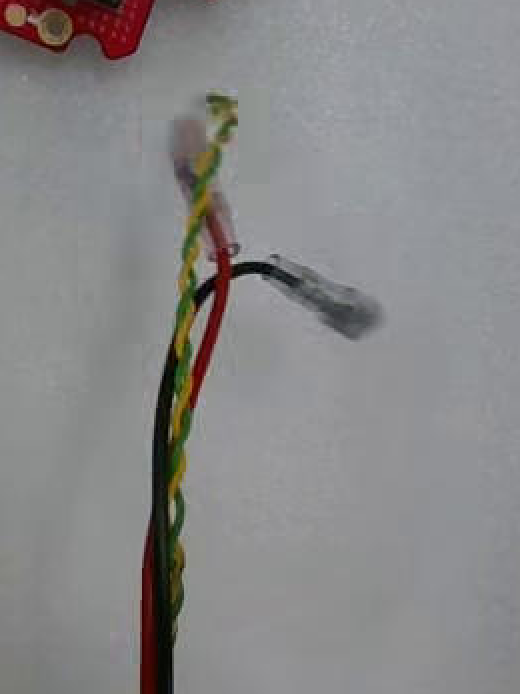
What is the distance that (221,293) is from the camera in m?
0.16

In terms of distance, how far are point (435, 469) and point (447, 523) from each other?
0.044ft

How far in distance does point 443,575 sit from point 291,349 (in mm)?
64

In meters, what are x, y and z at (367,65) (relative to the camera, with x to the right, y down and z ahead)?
(0.020, -0.053, 0.156)

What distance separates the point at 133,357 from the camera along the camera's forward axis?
16.0 cm

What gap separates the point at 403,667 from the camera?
0.609 feet

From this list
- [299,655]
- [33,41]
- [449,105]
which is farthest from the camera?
[299,655]

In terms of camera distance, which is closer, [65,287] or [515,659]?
[65,287]

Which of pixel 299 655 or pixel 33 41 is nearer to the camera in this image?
pixel 33 41

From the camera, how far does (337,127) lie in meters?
0.16

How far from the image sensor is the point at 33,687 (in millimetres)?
172

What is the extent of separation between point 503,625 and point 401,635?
0.02 meters

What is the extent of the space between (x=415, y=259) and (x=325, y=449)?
0.04 meters

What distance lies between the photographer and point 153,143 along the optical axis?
152 millimetres

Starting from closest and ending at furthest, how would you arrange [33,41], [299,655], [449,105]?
[33,41]
[449,105]
[299,655]

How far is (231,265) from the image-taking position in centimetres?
15.9

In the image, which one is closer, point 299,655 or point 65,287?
point 65,287

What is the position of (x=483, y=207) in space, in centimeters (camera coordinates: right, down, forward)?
(4.4, -2.7, 16.6)

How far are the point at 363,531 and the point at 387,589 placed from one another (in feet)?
0.05

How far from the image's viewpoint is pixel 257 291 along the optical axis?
162mm

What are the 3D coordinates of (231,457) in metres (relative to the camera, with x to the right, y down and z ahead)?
(-0.006, 0.024, 0.168)

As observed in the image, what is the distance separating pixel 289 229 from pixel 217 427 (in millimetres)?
43

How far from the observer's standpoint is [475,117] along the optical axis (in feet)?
0.53
